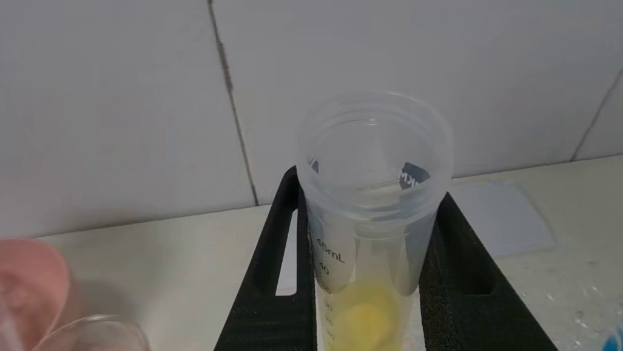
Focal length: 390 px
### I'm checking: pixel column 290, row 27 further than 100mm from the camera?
yes

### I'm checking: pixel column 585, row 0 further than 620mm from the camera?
no

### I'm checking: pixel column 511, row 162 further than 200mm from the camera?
yes

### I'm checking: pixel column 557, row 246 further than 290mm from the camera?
yes

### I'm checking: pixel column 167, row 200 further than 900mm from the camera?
no

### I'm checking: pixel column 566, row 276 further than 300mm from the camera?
yes

